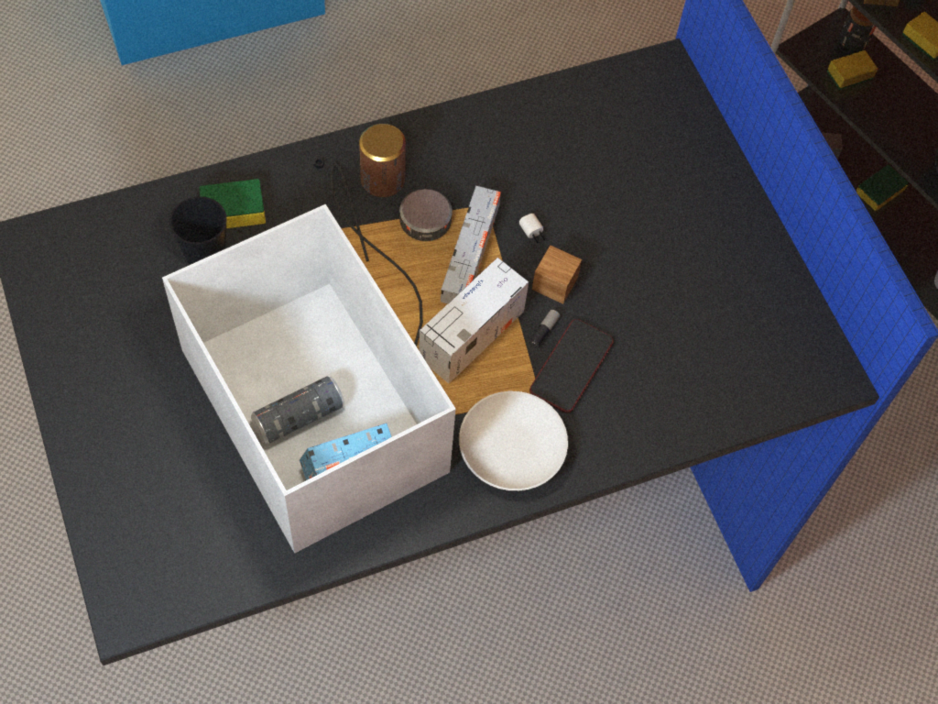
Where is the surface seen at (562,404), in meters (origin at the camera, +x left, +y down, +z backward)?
(-0.144, 0.081, -2.185)

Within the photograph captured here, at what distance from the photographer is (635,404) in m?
2.20

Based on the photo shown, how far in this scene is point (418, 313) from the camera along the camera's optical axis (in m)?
2.26

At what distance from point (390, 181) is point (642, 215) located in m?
0.42

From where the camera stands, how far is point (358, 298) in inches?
84.14

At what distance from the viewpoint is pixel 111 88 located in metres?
3.59

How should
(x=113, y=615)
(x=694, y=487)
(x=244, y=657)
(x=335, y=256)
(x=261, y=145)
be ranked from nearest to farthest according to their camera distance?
(x=113, y=615), (x=335, y=256), (x=244, y=657), (x=694, y=487), (x=261, y=145)

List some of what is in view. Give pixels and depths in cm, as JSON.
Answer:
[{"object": "can", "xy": [425, 214], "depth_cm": 230.3}, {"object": "phone", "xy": [572, 366], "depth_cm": 221.7}]

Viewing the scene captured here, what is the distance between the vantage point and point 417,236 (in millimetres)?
2306

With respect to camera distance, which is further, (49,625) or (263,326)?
(49,625)

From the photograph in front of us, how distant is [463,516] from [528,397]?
0.21 metres

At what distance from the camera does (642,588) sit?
3040 mm

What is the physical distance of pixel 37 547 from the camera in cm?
301.8

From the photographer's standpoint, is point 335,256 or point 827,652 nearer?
point 335,256

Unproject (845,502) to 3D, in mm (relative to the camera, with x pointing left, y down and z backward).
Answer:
(-835, 335, -3157)

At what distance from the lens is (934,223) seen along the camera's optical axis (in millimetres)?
3504

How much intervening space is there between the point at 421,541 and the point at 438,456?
13.1 cm

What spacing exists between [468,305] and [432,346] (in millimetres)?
84
